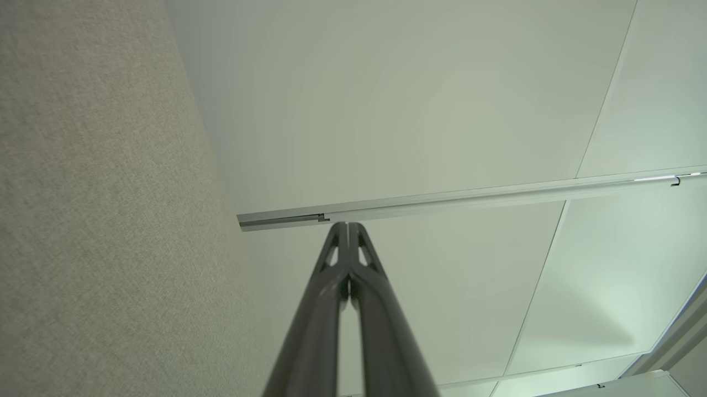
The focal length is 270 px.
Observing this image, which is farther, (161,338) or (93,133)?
(161,338)

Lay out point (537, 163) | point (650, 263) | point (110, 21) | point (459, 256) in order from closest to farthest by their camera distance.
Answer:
point (110, 21), point (537, 163), point (459, 256), point (650, 263)

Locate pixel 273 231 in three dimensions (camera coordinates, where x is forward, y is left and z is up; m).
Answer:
(0.528, 0.154, -0.077)

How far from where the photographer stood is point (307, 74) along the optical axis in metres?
0.38

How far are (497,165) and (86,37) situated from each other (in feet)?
1.62

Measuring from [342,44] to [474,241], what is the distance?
0.41 meters

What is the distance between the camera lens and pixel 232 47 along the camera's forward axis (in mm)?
393

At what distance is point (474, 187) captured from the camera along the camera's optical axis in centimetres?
46.1

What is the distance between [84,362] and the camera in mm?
142

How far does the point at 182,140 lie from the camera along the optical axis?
10.08 inches

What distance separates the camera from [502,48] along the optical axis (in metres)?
0.36

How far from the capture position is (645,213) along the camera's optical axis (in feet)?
1.72

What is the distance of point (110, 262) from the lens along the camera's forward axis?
0.17m

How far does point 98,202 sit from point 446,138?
40.4 centimetres

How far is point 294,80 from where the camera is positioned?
1.281ft

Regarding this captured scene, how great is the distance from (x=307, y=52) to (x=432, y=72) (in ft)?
0.57

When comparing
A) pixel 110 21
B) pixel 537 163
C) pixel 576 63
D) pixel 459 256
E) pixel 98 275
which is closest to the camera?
pixel 98 275

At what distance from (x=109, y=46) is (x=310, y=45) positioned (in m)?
0.24

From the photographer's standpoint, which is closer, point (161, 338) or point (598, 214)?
point (161, 338)

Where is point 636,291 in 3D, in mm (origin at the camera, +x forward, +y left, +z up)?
(692, -753, -264)

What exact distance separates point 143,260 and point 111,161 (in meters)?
0.07

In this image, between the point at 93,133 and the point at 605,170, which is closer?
the point at 93,133

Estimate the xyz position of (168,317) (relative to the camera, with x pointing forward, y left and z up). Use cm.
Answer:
(21.4, 14.7, -10.0)
